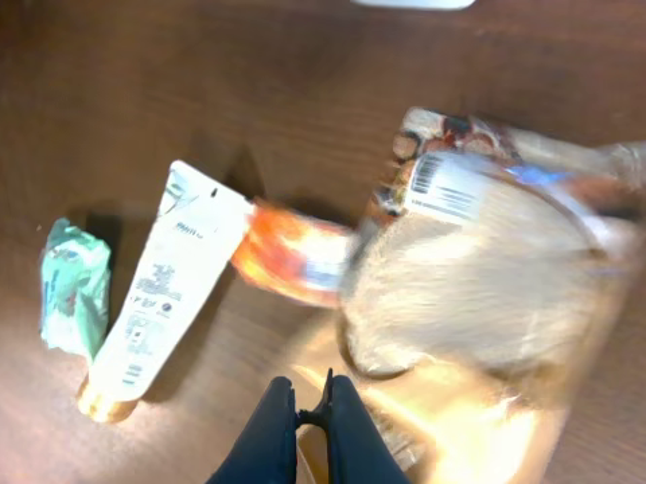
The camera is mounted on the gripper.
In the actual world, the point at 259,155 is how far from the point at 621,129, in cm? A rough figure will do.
Roughly 23 cm in a straight line.
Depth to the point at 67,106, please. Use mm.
422 mm from the camera.
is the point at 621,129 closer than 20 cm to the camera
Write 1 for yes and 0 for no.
0
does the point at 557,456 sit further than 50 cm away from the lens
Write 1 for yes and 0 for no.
0
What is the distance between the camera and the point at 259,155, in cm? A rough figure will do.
I'd estimate 33 cm.
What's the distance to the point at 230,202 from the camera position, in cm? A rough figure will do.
The depth is 32 cm.
